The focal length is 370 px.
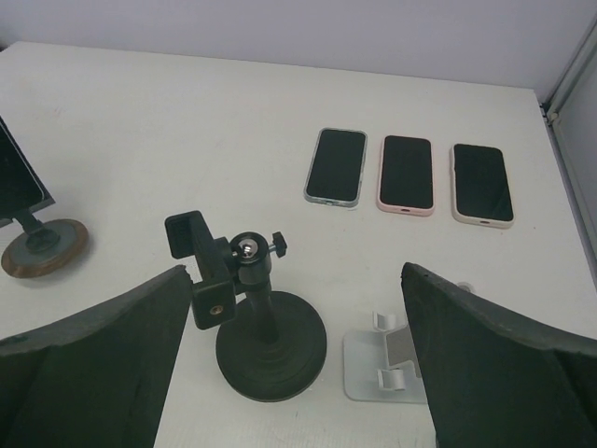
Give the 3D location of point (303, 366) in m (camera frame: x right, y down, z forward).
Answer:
(0.004, 0.131, 0.346)

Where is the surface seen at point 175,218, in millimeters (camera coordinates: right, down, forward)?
(-80, -7, 235)

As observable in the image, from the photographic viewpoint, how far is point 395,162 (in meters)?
0.523

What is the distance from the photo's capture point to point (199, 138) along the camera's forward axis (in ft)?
1.912

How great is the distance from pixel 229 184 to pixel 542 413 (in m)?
0.486

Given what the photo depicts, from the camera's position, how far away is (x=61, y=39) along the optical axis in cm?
79.6

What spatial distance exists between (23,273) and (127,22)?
57.5 centimetres

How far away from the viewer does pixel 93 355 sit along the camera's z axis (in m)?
0.080

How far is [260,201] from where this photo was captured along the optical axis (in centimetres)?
49.7

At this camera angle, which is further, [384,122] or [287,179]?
[384,122]

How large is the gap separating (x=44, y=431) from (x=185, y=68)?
76.6 cm

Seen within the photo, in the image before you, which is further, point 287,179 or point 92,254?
point 287,179

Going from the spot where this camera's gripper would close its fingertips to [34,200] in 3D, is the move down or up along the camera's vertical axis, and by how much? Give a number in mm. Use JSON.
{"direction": "up", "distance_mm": 48}

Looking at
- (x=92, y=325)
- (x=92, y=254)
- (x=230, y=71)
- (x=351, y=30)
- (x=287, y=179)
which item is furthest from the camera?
(x=230, y=71)

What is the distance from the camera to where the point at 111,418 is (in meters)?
0.087

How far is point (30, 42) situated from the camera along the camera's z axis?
812mm

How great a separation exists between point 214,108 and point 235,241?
1.519 feet

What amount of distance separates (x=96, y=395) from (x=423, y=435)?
1.053 feet

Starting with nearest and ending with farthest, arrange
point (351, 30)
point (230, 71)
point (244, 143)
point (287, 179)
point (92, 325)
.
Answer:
point (92, 325)
point (287, 179)
point (244, 143)
point (351, 30)
point (230, 71)

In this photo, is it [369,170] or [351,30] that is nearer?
[369,170]

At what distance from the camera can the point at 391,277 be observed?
42.0 cm

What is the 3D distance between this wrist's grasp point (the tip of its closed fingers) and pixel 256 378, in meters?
0.231

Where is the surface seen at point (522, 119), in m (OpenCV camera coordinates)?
(0.368, -0.180, 0.595)

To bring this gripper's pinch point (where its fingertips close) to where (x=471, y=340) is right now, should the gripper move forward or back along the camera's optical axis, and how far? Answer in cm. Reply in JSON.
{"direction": "back", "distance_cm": 6.0}

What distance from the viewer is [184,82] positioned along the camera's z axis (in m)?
0.689

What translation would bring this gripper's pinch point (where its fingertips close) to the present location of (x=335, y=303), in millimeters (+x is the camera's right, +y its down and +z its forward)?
(41, 65, 252)

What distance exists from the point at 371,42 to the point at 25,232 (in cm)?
61.2
